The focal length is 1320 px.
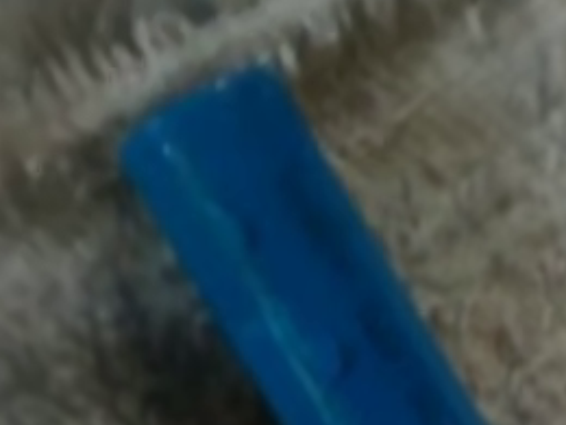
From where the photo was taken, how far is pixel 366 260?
130 millimetres

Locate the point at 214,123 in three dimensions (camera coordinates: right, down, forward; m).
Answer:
(-0.007, -0.009, 0.131)

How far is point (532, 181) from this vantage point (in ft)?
0.47

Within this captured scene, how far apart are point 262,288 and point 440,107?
0.03m

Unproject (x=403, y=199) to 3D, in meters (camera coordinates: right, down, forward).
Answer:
(0.013, -0.001, 0.144)

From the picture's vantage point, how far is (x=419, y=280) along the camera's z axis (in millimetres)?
143

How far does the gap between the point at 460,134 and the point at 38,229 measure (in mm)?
46

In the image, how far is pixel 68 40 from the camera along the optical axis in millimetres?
145

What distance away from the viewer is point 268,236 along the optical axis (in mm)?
128

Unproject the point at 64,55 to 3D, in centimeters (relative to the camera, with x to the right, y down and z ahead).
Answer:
(-2.3, -1.6, 14.5)

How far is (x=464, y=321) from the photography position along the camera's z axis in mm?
143

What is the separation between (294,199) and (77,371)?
31 millimetres

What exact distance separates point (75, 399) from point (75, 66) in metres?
0.04

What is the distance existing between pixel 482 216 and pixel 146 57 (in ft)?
0.13

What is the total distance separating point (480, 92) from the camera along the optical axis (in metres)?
0.14

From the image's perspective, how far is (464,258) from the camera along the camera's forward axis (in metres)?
0.14

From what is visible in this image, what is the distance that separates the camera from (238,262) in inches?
5.07
